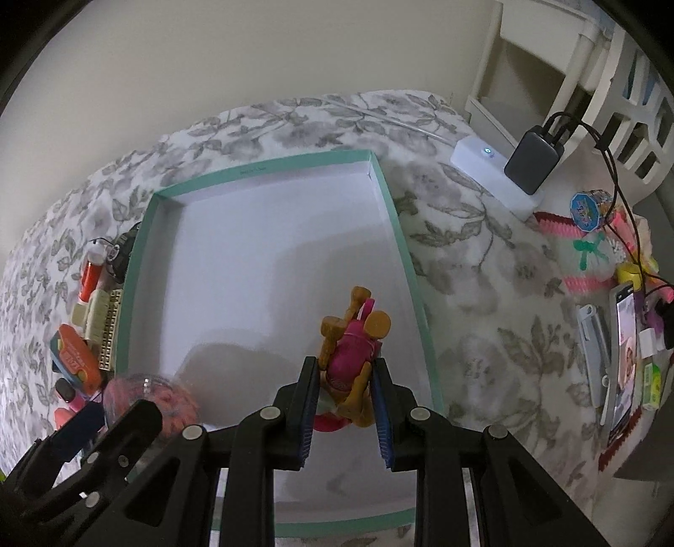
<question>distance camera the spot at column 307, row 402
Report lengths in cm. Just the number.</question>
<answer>8.8</answer>
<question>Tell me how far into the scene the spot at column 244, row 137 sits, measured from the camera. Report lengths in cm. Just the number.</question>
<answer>27.7</answer>
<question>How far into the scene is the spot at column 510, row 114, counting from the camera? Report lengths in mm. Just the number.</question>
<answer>373</answer>
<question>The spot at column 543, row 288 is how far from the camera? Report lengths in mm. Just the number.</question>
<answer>198</answer>
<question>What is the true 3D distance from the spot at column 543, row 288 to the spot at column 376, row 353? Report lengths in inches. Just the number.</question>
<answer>7.8</answer>
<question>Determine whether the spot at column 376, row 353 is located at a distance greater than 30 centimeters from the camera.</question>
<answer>nope</answer>
